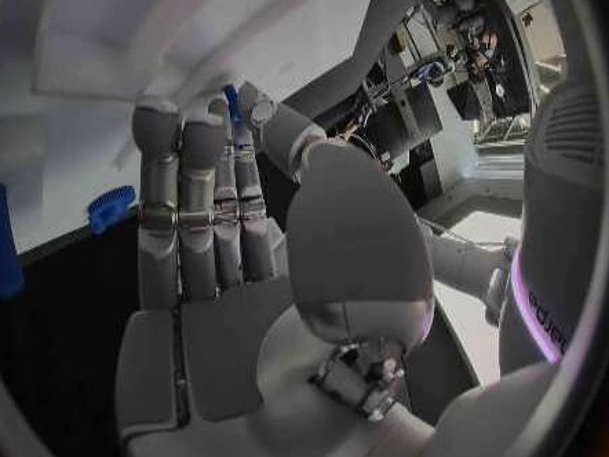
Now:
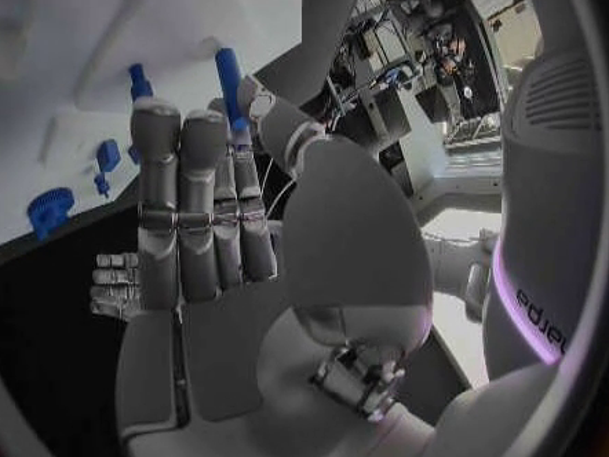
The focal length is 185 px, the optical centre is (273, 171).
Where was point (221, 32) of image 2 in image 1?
[297, 52]
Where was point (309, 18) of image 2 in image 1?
[362, 34]
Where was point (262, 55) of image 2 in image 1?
[321, 67]
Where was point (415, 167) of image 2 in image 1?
[445, 165]
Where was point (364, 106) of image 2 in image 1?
[396, 103]
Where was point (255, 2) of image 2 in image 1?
[329, 28]
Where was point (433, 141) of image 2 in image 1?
[464, 139]
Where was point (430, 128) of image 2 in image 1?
[462, 126]
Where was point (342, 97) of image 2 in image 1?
[374, 92]
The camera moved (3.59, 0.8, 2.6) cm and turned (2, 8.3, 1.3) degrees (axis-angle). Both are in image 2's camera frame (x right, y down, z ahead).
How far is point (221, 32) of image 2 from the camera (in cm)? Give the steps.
Match in image 1: (297, 52)
Lens distortion: too large to triangulate
Estimated depth ≈ 11.8 cm
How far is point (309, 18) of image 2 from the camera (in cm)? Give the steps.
Match in image 1: (362, 34)
Lens distortion: too large to triangulate
Estimated depth ≈ 17.2 cm
